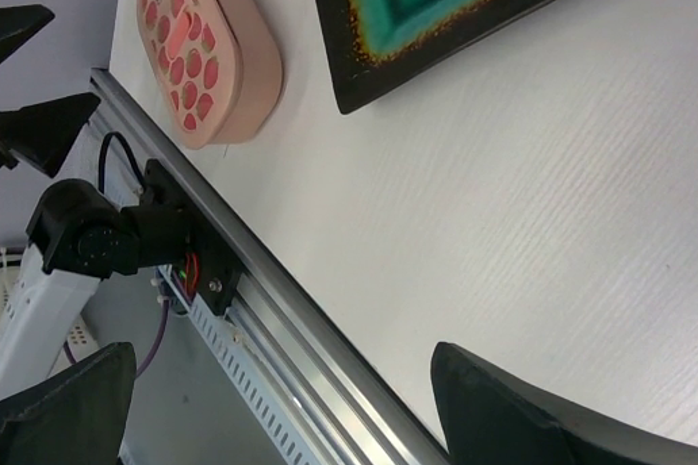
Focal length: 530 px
Query: Tell me the sideways distance I'd have to cover to line up with the dark tray at column 398, row 12.
Result: right: 6.8 cm
Query: How far off are the gripper fingertips from the spotted pink lid at column 188, row 39?
Result: 35.1 cm
Query: Tell me how much farther the gripper must advance to line up with the dark tray at column 398, row 12.
Result: 23.9 cm
